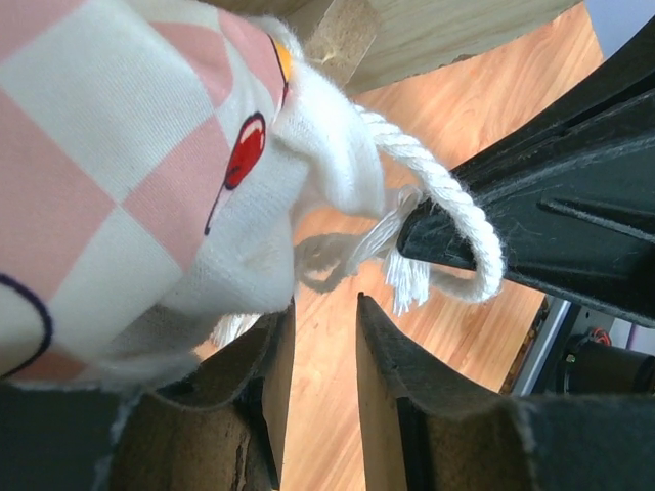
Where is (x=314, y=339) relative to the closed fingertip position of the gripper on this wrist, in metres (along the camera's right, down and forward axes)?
(-0.006, 0.032, 0.093)

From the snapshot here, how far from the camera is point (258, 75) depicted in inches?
2.41

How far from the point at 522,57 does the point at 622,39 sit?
15.9cm

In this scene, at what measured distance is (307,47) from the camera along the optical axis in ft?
0.260

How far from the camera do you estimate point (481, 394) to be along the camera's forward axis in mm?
71

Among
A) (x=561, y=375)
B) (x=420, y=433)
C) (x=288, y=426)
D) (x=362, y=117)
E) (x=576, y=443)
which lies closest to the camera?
(x=576, y=443)

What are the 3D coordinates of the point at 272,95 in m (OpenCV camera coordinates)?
(-0.008, -0.022, 0.066)

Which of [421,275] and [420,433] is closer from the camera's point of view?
[420,433]

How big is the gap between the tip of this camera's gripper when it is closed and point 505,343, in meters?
0.252

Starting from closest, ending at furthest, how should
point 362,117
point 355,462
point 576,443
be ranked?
point 576,443
point 362,117
point 355,462

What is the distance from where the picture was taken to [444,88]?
28.8cm

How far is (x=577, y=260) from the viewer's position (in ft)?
0.390

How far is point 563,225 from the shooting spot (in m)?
0.110

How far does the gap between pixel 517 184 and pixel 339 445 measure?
0.209 metres

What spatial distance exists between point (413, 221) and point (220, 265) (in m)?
0.055

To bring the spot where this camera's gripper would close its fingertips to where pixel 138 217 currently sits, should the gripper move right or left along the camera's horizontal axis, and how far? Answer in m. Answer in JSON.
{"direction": "left", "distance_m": 0.020}

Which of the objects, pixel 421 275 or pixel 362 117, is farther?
pixel 421 275

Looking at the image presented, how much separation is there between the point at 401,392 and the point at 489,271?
48 millimetres

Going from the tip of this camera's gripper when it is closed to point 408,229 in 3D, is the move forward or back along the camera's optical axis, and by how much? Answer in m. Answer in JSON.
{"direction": "back", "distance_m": 0.041}

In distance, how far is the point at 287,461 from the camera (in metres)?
0.238

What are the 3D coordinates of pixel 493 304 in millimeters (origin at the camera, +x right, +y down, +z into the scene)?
(127, 45, 337)

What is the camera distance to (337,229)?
9.61 inches

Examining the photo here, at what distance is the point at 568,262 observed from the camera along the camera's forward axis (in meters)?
0.119

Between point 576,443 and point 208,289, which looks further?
point 208,289

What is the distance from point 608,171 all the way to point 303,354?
0.576 ft

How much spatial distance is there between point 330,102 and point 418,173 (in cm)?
2.8

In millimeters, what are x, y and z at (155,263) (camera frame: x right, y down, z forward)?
(-20, 2, 53)
